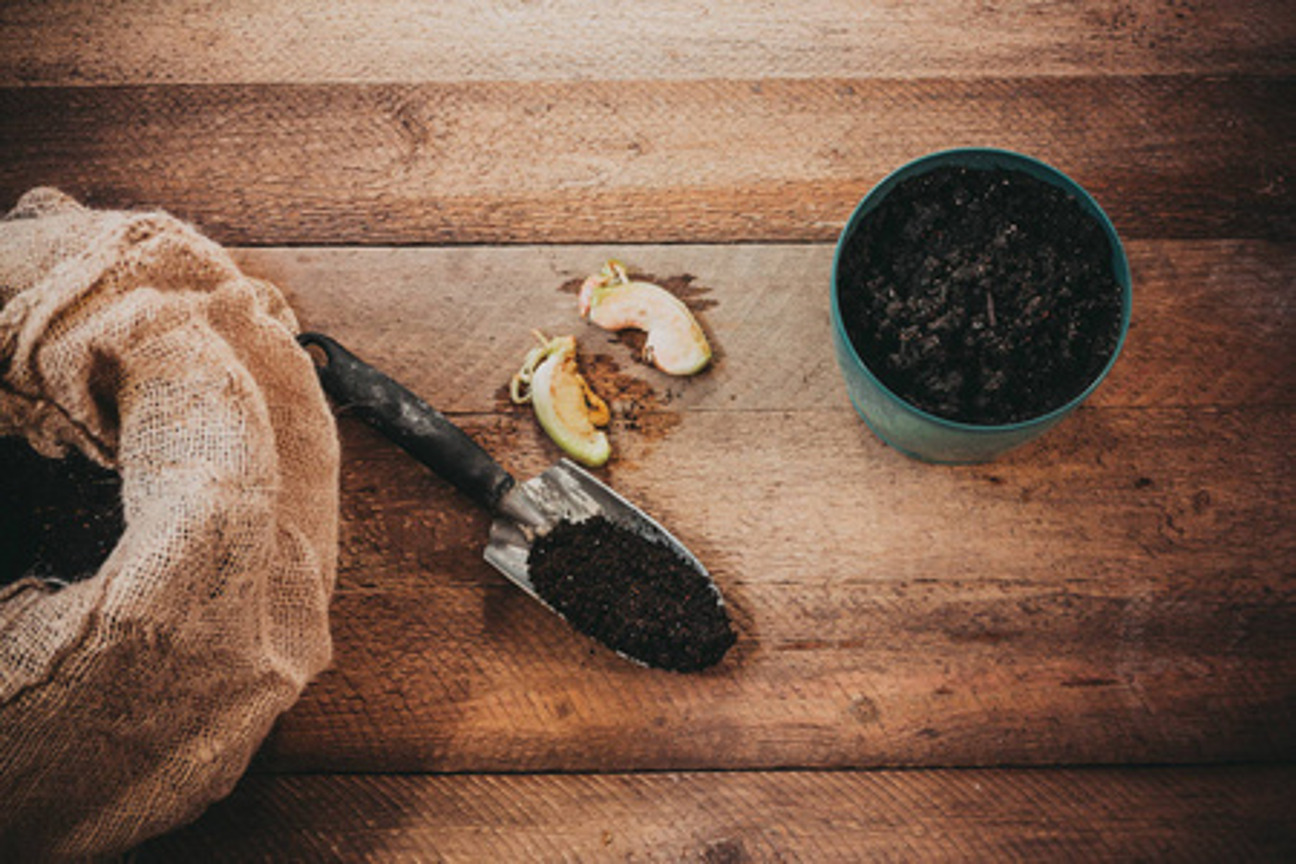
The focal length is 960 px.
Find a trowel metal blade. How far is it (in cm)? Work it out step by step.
Position in the image: (565, 505)
Edge pixels: (491, 525), (681, 542)
Size in pixels = √((681 - 491)² + (542 - 525)²) = 191 px
Actual size ≈ 10.0 cm
Distance from the camera = focal length · actual size / size in pixels = 960 · 10.0 / 191 = 50.3 cm
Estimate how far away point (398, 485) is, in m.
0.524
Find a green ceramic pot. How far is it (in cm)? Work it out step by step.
Position in the image: (920, 421)
Edge pixels: (914, 456), (1020, 154)
Size in pixels = √((1020 - 914)² + (456 - 154)²) = 320 px
Actual size ≈ 15.3 cm
Distance from the camera = focal length · actual size / size in pixels = 960 · 15.3 / 320 = 45.9 cm
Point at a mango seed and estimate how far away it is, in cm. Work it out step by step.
Position in the image: (646, 318)
Edge pixels: (586, 280), (709, 361)
Size in pixels = √((709 - 586)² + (361 - 280)²) = 147 px
Actual size ≈ 8.0 cm
Distance from the camera = focal length · actual size / size in pixels = 960 · 8.0 / 147 = 52.2 cm
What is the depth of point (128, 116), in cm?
56.4
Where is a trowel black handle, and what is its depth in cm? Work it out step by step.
Position in the image: (410, 421)
Edge pixels: (298, 338), (502, 493)
Size in pixels = √((502 - 298)² + (493 - 338)²) = 256 px
Actual size ≈ 13.2 cm
Distance from the camera = focal length · actual size / size in pixels = 960 · 13.2 / 256 = 49.5 cm
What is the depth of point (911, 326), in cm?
44.1
